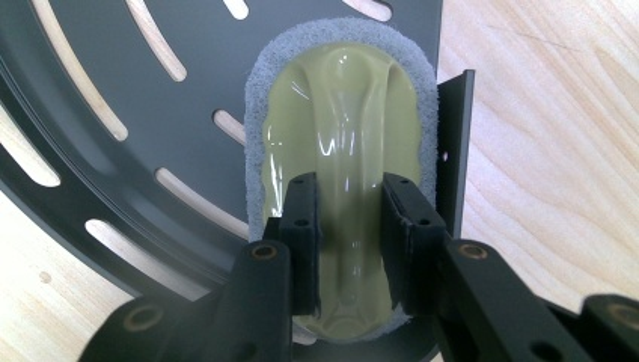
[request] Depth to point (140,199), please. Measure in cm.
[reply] I'd estimate 16.1cm.
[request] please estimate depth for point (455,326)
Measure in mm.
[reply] Depth: 68mm.
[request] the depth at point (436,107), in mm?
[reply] Point (436,107) sits about 127mm away.
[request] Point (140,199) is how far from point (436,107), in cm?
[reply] Roughly 14.3cm in a straight line.
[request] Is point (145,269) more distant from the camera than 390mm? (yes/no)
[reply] No
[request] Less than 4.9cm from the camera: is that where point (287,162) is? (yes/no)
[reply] No
